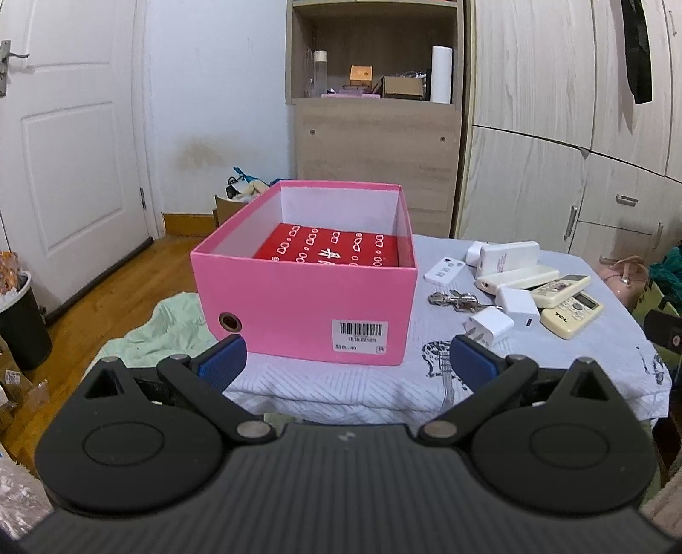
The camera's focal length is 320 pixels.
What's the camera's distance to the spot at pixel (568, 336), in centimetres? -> 31.5cm.
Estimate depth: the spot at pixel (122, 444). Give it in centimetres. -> 4.2cm.
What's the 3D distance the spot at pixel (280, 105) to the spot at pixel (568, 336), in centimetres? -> 123.2cm.
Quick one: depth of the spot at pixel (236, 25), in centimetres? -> 100.8cm.
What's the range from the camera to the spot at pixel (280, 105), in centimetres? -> 115.4cm.
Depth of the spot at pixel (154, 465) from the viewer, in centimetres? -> 3.9cm.
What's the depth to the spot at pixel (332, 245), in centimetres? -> 48.6cm.
